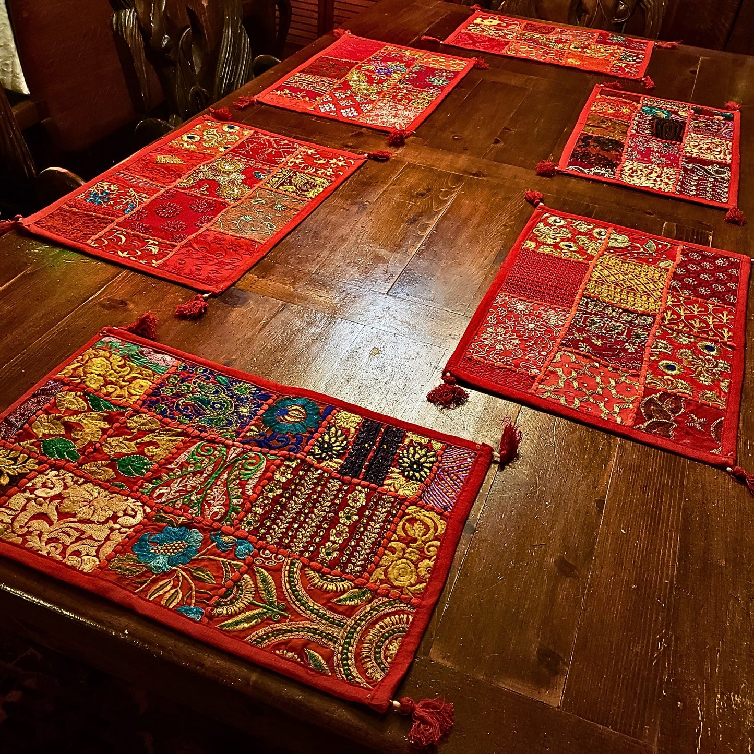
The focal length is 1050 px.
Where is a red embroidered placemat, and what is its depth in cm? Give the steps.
Position in the image: (198, 201)
Edge pixels: (26, 228), (364, 158)
Size in pixels = sqrt((364 - 26)**2 + (228 - 158)**2) = 345 px
Real size ~ 48.7 cm
Distance from the camera = focal length * real size / size in pixels = 1050 * 48.7 / 345 = 148.2 cm
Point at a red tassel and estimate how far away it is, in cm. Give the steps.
Position in the image: (427, 719)
Edge pixels: (394, 702), (449, 731)
Size in pixels = sqrt((449 - 394)**2 + (731 - 702)**2) = 62 px
Real size ~ 5.6 cm
Distance from the camera = focal length * real size / size in pixels = 1050 * 5.6 / 62 = 94.8 cm
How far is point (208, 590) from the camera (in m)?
0.99
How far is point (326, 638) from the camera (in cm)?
96.9
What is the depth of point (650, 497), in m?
1.11
